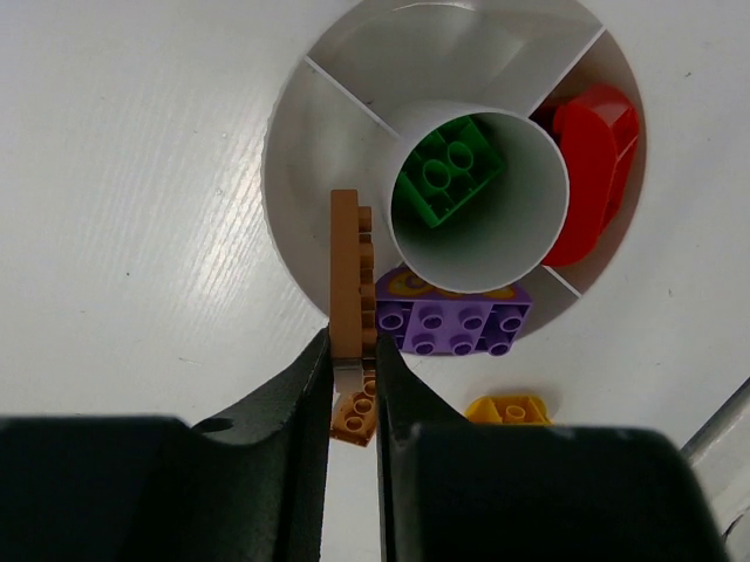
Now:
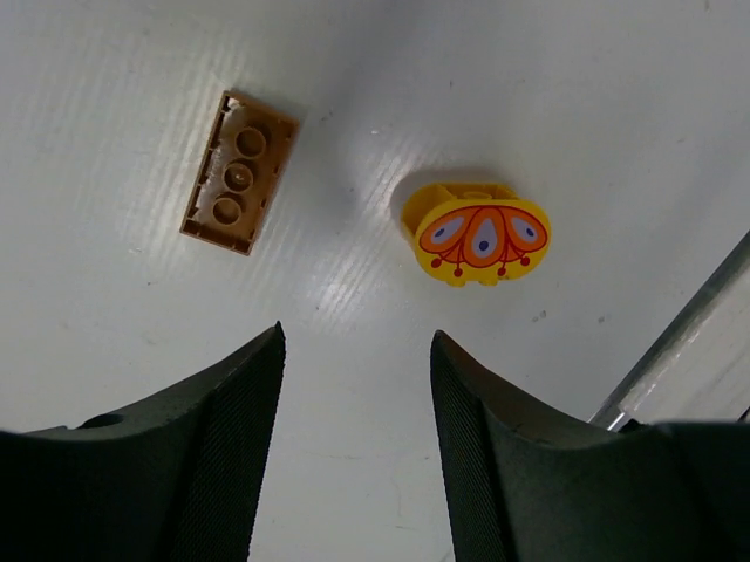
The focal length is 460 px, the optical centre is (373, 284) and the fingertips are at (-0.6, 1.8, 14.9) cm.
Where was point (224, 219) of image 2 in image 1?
[353, 426]
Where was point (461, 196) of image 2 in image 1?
[503, 411]
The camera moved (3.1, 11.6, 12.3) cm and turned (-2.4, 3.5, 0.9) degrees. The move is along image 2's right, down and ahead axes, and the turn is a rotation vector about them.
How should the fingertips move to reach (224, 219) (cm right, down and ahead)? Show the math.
In image 1: (353, 426)
Lens distortion: small
With the camera's turn undone = (353, 426) rotated by (2.4, -3.5, -0.9) degrees = (327, 406)
Shift in y = 406 - 219 = 187 px
Pixels from centre = 406 - 284 = 122 px
Depth = (focal length · move down - pixels from centre · move ahead) / shift = (460 · 11.6 - 122 · 12.3) / 187 = (5336 - 1500.6) / 187 = 3835.4 / 187 = 20.5 cm
Right of the camera = (x - centre x) · depth / focal length = (224 - 373) · 20.5 / 460 = -6.6 cm
Down from the camera = (y - centre y) · depth / focal length = (219 - 284) · 20.5 / 460 = -2.9 cm
From the fingertips = (right, down, depth) - fingertips = (-6.6, -2.9, 20.5) - (-0.6, 1.8, 14.9) = (-6.0, -4.7, 5.6) cm
Between the fingers? no
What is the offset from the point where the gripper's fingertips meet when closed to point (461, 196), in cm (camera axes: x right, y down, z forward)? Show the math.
In image 1: (503, 411)
Lens distortion: small
With the camera's turn undone = (503, 411) rotated by (2.4, -3.5, -0.9) degrees = (474, 387)
Shift in y = 387 - 196 = 191 px
Pixels from centre = 387 - 284 = 103 px
Depth = (focal length · move down - pixels from centre · move ahead) / shift = (460 · 11.6 - 103 · 12.3) / 191 = (5336 - 1266.9) / 191 = 4069.1 / 191 = 21.3 cm
Right of the camera = (x - centre x) · depth / focal length = (461 - 373) · 21.3 / 460 = 4.1 cm
Down from the camera = (y - centre y) · depth / focal length = (196 - 284) · 21.3 / 460 = -4.1 cm
From the fingertips = (right, down, depth) - fingertips = (4.1, -4.1, 21.3) - (-0.6, 1.8, 14.9) = (4.7, -5.9, 6.4) cm
Between the fingers? no
